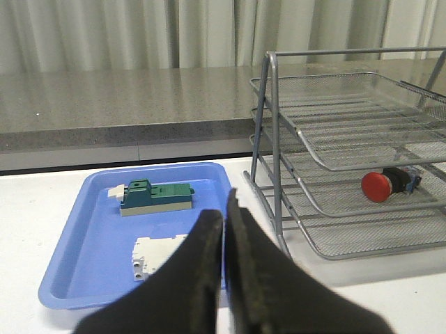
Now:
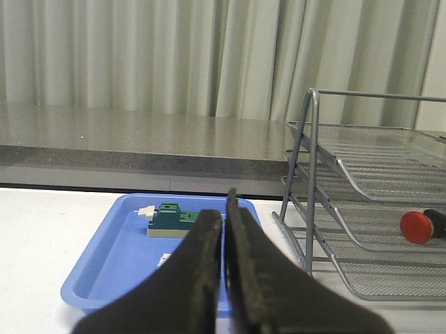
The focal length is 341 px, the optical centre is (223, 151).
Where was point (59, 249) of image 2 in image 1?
[33, 242]
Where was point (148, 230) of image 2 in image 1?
[121, 210]
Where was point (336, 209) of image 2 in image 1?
[300, 178]
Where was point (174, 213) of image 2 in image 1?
[145, 191]
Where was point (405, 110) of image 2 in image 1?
[371, 40]
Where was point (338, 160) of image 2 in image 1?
[298, 132]
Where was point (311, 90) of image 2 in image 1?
[268, 54]
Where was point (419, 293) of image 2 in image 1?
[381, 240]
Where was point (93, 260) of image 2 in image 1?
[67, 253]
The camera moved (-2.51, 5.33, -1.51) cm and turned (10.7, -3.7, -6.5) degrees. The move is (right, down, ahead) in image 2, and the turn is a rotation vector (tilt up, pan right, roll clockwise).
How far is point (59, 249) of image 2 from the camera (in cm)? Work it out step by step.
In image 1: (33, 242)
Lens distortion: small
With the camera's turn undone = (33, 242) rotated by (-10.7, 3.7, 6.5) degrees = (37, 288)
Shift in y = 288 - 249 = 39 px
Pixels from centre = 288 - 151 = 137 px
Depth = (focal length * move down - pixels from centre * move ahead) / shift = (341 * 5.33 - 137 * (-1.51)) / 39 = (1817.53 - (-206.87)) / 39 = 2024.4 / 39 = 51.9 cm
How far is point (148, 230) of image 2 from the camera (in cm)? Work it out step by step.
In image 1: (121, 210)
Lens distortion: small
With the camera's turn undone = (121, 210) rotated by (-10.7, 3.7, 6.5) degrees = (130, 265)
Shift in y = 265 - 230 = 35 px
Pixels from centre = 265 - 151 = 114 px
Depth = (focal length * move down - pixels from centre * move ahead) / shift = (341 * 5.33 - 114 * (-1.51)) / 35 = (1817.53 - (-172.14)) / 35 = 1989.67 / 35 = 56.8 cm
